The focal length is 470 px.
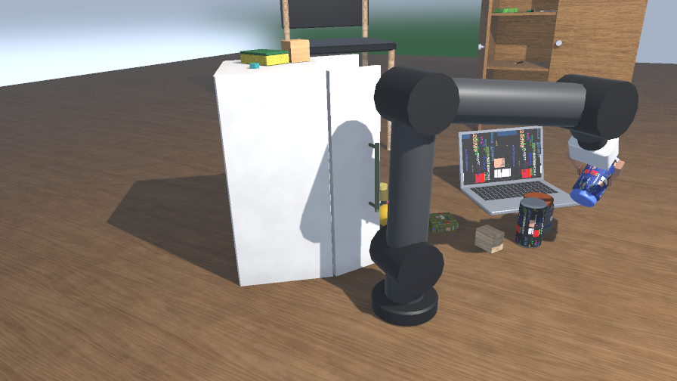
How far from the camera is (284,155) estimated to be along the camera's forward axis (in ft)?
3.30

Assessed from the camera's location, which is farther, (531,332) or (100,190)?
(100,190)

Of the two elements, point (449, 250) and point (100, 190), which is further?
point (100, 190)

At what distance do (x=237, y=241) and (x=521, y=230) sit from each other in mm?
734

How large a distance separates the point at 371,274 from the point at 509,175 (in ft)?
2.53

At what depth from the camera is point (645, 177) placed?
1.70 metres

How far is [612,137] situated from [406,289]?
485mm

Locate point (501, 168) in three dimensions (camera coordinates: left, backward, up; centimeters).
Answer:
(-57.1, -163.3, 7.6)

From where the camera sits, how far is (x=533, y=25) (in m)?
2.60

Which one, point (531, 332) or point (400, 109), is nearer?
point (400, 109)

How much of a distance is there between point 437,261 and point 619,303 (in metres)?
0.43

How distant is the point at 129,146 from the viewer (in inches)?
89.13

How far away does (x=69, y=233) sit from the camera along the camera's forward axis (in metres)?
1.39

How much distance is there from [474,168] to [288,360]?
39.83 inches

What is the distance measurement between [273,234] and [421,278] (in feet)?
1.16

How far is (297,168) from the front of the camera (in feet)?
3.35

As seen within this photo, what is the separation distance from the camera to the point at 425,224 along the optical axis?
91.1cm

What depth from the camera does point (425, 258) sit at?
91.5 centimetres

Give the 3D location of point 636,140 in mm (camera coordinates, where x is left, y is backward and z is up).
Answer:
(-1357, -2121, 225)

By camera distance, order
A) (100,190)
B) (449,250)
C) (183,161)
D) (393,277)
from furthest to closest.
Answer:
(183,161), (100,190), (449,250), (393,277)

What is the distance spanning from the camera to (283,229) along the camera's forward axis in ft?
3.51

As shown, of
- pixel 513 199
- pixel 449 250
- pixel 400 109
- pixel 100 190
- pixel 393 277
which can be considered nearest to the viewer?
pixel 400 109

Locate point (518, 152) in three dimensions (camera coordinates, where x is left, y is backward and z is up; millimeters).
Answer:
(-634, -1638, 134)
